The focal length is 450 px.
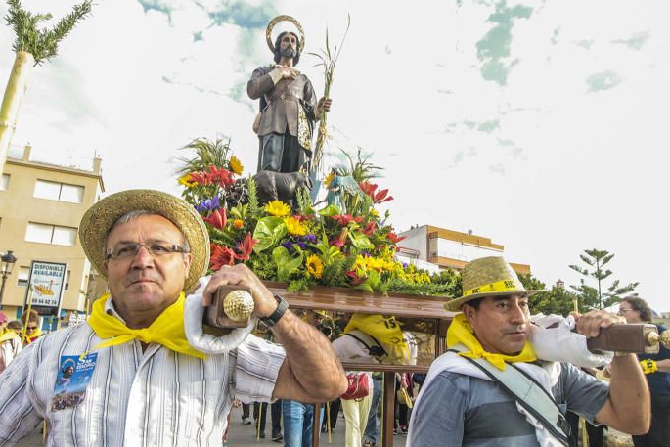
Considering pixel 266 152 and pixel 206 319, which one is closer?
pixel 206 319

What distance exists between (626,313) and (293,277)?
3.32 m

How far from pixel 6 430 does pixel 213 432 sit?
27.4 inches

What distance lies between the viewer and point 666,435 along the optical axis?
185 inches

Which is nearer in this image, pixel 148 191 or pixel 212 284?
pixel 212 284

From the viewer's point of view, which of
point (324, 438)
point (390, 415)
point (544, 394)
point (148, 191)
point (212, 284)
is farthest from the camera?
point (324, 438)

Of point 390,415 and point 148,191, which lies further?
point 390,415

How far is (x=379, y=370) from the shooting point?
264cm

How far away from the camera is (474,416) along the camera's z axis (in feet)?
6.28

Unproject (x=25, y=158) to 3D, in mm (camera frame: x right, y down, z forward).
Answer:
(-20768, -4325, 29371)

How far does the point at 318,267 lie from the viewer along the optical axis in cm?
304

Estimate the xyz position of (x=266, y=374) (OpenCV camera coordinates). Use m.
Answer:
(-0.23, 0.50, 1.47)

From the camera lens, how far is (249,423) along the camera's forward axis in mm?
8944

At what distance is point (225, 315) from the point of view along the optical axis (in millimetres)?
1101

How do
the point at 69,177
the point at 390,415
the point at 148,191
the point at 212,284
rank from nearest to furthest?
1. the point at 212,284
2. the point at 148,191
3. the point at 390,415
4. the point at 69,177

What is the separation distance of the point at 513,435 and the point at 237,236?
2.11 m

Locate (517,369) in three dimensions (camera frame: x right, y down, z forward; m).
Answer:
(0.80, 0.65, 2.03)

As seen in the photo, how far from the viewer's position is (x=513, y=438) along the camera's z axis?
188cm

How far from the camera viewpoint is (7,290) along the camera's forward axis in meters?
26.2

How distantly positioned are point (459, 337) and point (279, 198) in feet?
9.05

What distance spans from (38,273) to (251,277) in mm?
22846

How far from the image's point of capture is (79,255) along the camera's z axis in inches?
1142

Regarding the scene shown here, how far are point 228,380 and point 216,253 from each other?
1.51m
